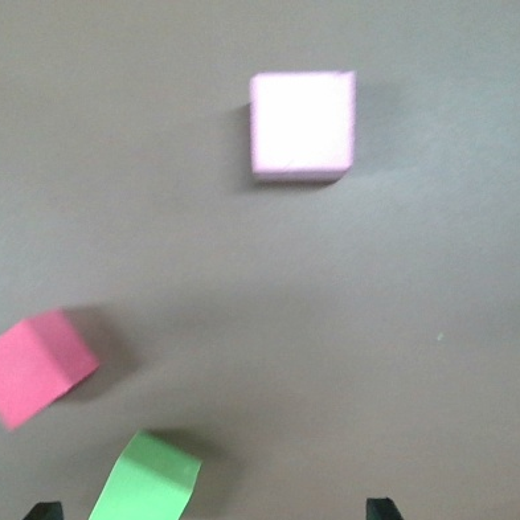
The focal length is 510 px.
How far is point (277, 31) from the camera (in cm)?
37.7
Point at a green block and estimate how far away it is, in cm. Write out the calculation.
Position in the image: (148, 488)
Edges: (109, 476), (181, 512)
Size in pixels = √((181 − 109)² + (512 − 476)²) = 80 px
Real size ≈ 6.0 cm
Distance from the camera = focal length × real size ÷ size in pixels = 510 × 6.0 ÷ 80 = 38.2 cm
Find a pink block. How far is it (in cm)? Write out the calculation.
Position in the image: (40, 357)
Edges: (6, 332), (55, 400)
Size in pixels = √((55 − 6)² + (400 − 332)²) = 84 px
Real size ≈ 6.0 cm
Distance from the camera = focal length × real size ÷ size in pixels = 510 × 6.0 ÷ 84 = 36.4 cm
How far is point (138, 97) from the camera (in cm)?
39.1
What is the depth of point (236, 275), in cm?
40.6
